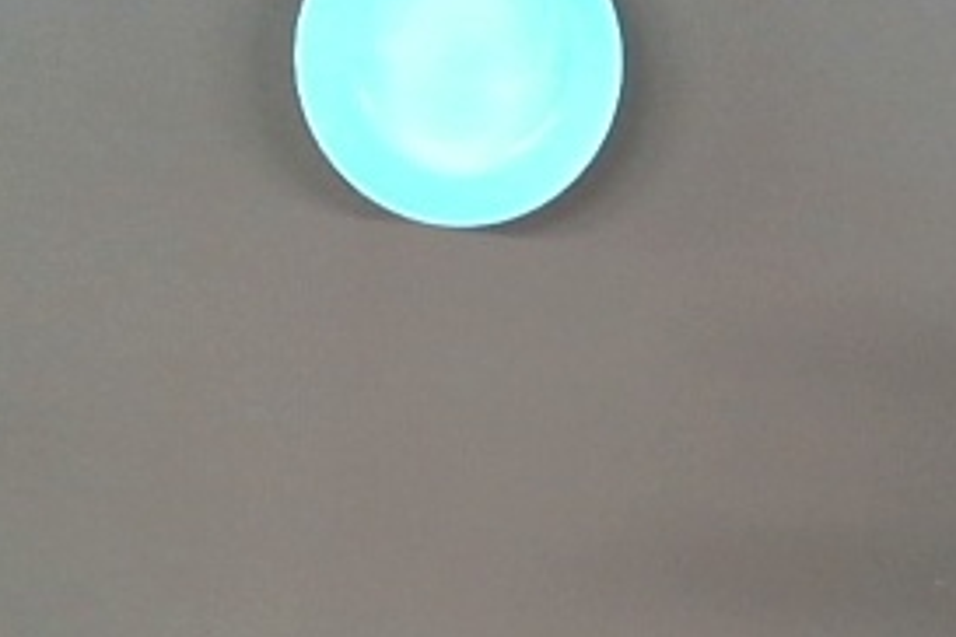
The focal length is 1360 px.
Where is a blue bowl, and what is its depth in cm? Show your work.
Position in the image: (460, 57)
Opposite edges: (292, 61), (625, 61)
Apparent size = 625 − 292 = 333 px
Actual size ≈ 12.6 cm
Distance = focal length × actual size / apparent size = 1360 × 12.6 / 333 = 51.5 cm
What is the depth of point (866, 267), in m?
0.566
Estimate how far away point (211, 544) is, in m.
0.603
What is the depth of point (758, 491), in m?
0.598
